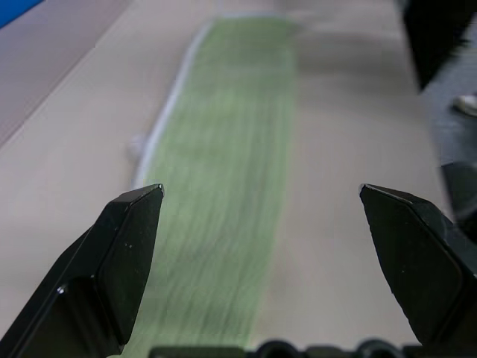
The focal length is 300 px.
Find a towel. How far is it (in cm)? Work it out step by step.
Pixel: (223, 148)
Edge pixels: (136, 179), (282, 197)
Apparent span = √((282 − 136)² + (197 − 179)²) = 147 px
Actual span ≈ 11.1 cm
Distance from the camera = focal length × actual span ÷ apparent span = 300 × 11.1 ÷ 147 = 22.7 cm
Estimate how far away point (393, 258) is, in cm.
8.4
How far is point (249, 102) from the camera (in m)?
0.277
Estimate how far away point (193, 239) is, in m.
0.194
